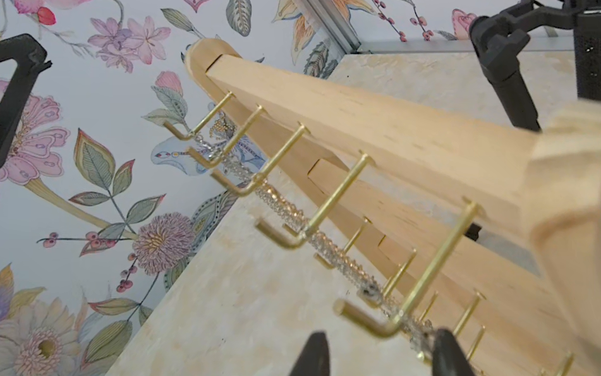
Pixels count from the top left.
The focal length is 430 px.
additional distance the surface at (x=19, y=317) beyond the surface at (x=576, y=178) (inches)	23.8
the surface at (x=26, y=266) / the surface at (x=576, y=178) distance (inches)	28.0
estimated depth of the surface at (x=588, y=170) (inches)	2.1
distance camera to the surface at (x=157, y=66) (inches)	26.2
